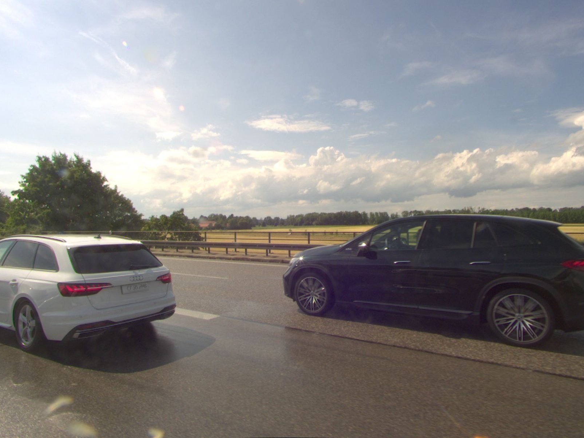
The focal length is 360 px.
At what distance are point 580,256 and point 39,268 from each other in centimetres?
663

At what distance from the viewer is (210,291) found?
28.5 ft

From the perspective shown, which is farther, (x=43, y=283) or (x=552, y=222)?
(x=552, y=222)

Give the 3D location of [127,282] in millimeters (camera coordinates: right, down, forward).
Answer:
(-2051, 760, 4431)

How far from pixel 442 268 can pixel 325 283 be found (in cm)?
186

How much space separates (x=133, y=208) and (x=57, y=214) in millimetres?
7307

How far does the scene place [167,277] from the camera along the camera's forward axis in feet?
16.5

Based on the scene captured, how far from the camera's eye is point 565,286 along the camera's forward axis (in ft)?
14.0

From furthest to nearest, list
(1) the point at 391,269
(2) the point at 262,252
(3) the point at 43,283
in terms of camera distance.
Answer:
(2) the point at 262,252 > (1) the point at 391,269 > (3) the point at 43,283

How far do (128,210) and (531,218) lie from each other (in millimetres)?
41464

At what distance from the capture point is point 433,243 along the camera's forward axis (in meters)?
5.57

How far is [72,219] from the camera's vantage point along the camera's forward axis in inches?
1402

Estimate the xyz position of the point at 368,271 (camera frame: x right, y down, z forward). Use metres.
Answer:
(1.19, 0.79, 5.57)

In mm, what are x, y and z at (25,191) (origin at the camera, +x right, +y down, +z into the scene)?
(-26314, -2634, 35005)

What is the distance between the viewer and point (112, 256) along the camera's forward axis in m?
5.17

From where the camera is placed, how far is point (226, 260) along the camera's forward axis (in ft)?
54.4

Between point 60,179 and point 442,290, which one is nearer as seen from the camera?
point 442,290

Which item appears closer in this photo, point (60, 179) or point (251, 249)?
point (251, 249)

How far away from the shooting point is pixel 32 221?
133 feet

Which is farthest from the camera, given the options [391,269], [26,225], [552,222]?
[26,225]

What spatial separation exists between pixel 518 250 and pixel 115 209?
131 feet

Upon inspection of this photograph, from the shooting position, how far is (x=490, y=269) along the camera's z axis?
473 centimetres

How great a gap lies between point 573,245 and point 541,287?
64 cm
